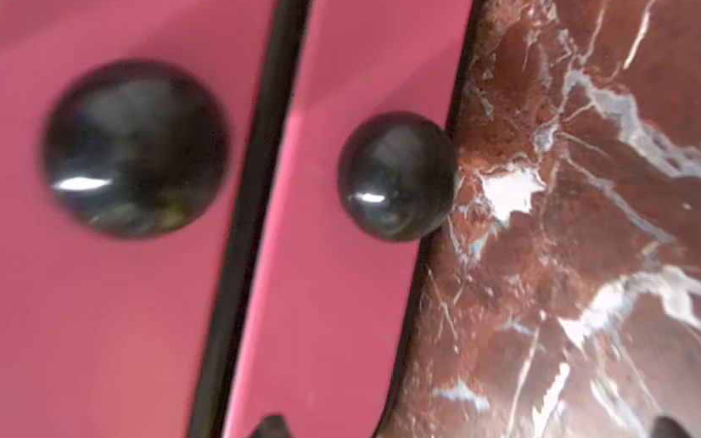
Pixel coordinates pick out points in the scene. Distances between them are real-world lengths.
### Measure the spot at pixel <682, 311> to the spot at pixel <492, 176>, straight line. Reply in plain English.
My estimate is 6.2 cm.

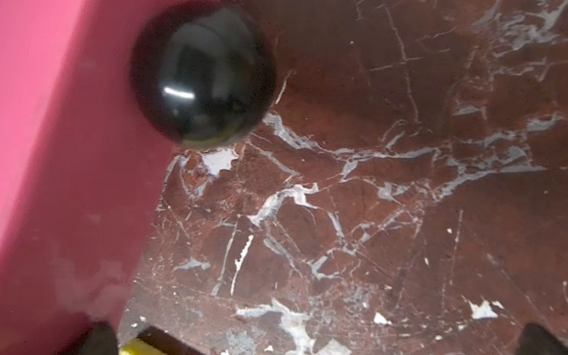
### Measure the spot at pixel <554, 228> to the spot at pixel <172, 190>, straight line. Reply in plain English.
My estimate is 20.6 cm.

